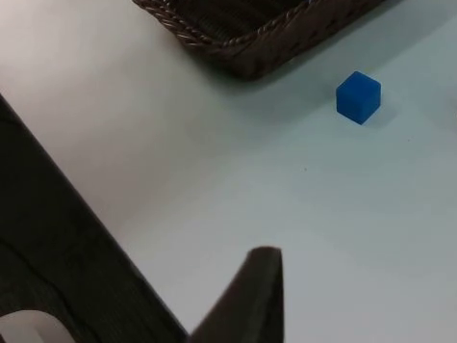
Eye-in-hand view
<question>If the image were rotated a full 360 degrees, which side would the small blue block at (x=358, y=94) be on, right or left?</question>
<answer>right</answer>
<question>Which image half, right or left, should the arm drop a lid in so it shares a side with the small blue block at (x=358, y=94)?</question>
<answer>right</answer>
